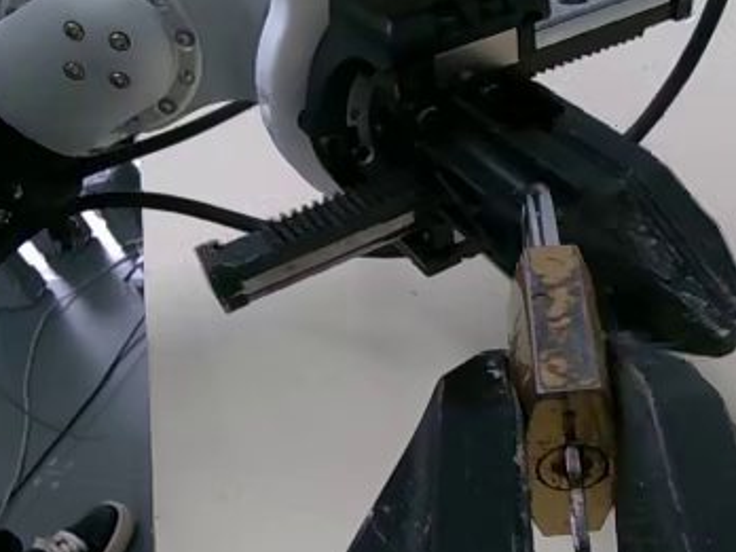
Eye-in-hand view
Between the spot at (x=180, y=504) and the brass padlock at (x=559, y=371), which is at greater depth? the spot at (x=180, y=504)
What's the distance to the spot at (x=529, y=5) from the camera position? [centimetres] 17.3 cm
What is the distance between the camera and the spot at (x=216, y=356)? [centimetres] 34.8 cm
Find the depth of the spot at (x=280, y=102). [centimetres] 19.6 cm
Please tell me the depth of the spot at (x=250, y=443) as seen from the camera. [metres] 0.305 m
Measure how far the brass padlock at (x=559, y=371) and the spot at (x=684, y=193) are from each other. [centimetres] 6.4 cm
